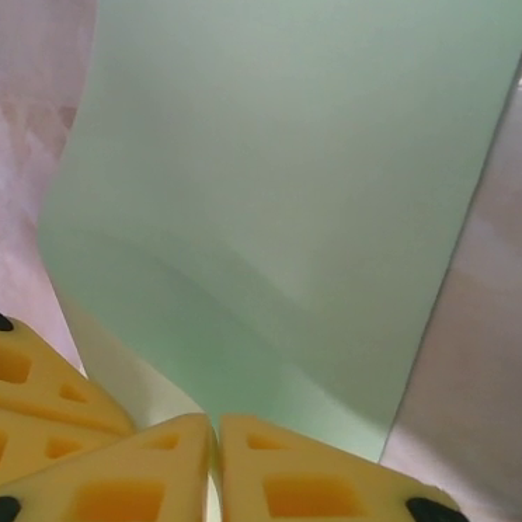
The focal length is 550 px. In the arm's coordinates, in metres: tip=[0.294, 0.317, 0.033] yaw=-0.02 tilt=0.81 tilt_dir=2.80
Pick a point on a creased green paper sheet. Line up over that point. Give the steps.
Creased green paper sheet: pixel (306, 49)
Where the gripper would land: (295, 392)
Offset right in the image ~ 0.003 m
Offset up in the image ~ 0.065 m
Image right, in the arm's axes = (cos(yaw), sin(yaw)) = (cos(-0.02), sin(-0.02)) = (1.000, -0.020)
Image up, in the arm's axes = (-sin(yaw), cos(yaw)) = (0.020, 1.000)
Move = offset right * image right + offset up * image up = 0.003 * (1.000, -0.020) + 0.065 * (0.020, 1.000) = (0.004, 0.065) m
Goal = tip + move = (0.294, 0.317) + (0.004, 0.065) = (0.298, 0.382) m
Distance to move = sqrt(0.004**2 + 0.065**2) = 0.065 m
Already lined up (within 0.02 m)? 0.065 >= 0.02, so no
